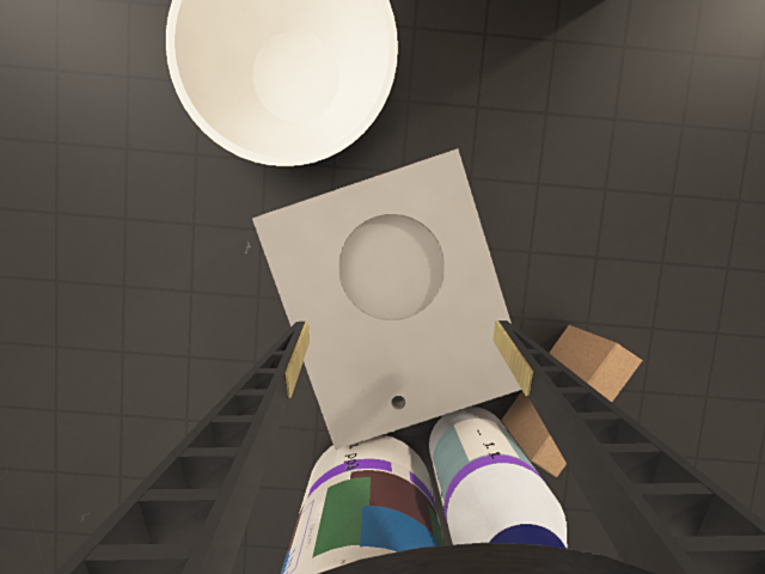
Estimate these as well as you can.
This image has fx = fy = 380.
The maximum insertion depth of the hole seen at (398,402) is 0.009 metres.
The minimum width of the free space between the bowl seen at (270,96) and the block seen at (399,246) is 0.014 metres.
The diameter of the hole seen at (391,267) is 0.048 metres.
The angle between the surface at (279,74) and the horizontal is 0°.
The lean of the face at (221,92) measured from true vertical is 45°.
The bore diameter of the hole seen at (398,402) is 0.007 metres.
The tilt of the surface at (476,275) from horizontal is 0°.
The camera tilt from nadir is 5°.
